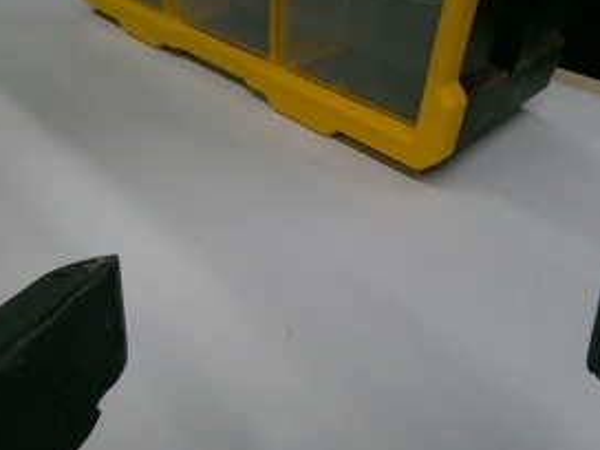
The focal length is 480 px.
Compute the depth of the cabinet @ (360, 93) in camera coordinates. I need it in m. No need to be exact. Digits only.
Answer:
0.28
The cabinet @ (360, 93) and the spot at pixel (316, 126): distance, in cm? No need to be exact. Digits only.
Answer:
4
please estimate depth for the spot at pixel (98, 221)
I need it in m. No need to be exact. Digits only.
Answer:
0.24
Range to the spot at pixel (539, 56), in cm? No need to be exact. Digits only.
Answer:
29
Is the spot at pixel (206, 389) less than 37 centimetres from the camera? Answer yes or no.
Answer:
Yes
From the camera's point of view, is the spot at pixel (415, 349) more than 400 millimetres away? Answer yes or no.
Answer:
No
